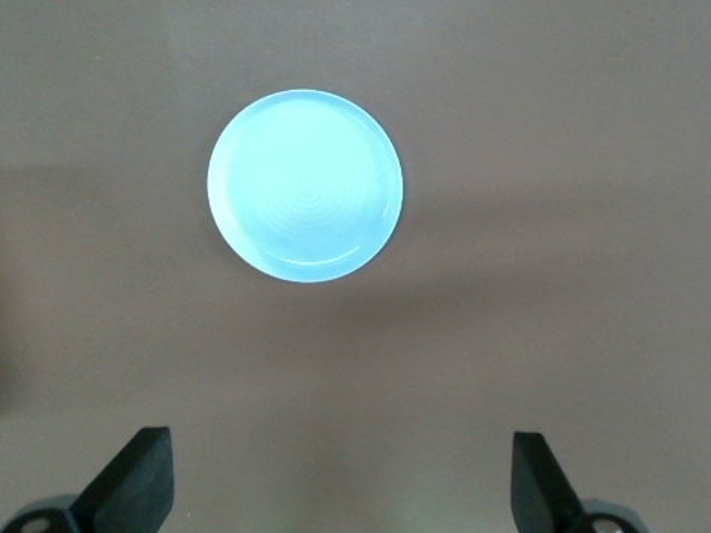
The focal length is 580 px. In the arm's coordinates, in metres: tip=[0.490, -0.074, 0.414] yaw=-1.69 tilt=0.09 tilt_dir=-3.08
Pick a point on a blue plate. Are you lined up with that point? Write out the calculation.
Blue plate: at (304, 178)
Where the gripper would land: (364, 210)
Offset right in the image ≈ -0.056 m
Offset up in the image ≈ 0.031 m
Image right, in the arm's axes = (cos(yaw), sin(yaw)) = (cos(-1.69), sin(-1.69)) = (-0.119, -0.993)
Image up, in the arm's axes = (-sin(yaw), cos(yaw)) = (0.993, -0.119)
Move = offset right · image right + offset up · image up = -0.056 · (-0.119, -0.993) + 0.031 · (0.993, -0.119) = (0.037, 0.052) m
New position = tip + move = (0.490, -0.074) + (0.037, 0.052) = (0.527, -0.022) m
Length of the move = √(0.037² + 0.052²) = 0.064 m
Lined up (within 0.02 m)? 0.064 ≥ 0.02, so no
